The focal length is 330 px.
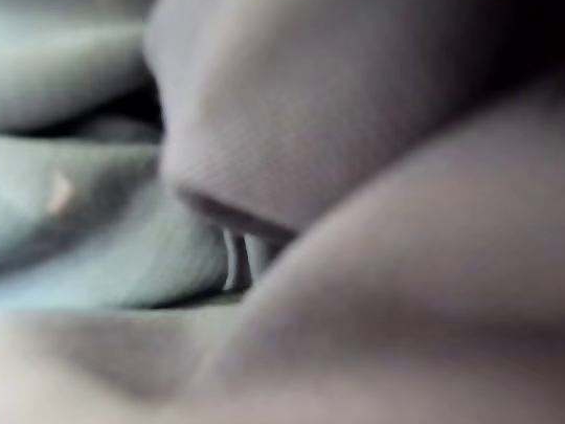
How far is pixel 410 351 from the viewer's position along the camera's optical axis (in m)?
0.05

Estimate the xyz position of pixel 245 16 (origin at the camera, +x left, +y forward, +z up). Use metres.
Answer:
(0.006, 0.057, 0.033)

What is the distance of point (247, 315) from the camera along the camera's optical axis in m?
0.06

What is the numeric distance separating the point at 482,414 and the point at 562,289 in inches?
0.86

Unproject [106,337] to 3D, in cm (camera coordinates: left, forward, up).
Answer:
(3.9, 7.1, -2.8)

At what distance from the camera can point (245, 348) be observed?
6.1 centimetres

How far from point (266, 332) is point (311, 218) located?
2.3 cm

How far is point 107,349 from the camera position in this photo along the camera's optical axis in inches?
2.69

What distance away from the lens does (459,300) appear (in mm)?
50

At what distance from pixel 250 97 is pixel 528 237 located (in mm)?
49

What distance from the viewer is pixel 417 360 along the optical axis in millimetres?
53

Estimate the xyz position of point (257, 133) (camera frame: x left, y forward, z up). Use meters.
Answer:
(0.004, 0.059, 0.014)

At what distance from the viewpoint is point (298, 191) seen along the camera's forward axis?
0.06 m

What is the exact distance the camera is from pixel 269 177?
0.06 m

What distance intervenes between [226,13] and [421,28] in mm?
33

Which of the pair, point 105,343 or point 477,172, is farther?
point 105,343

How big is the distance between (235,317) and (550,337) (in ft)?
0.17

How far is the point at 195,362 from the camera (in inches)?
2.54
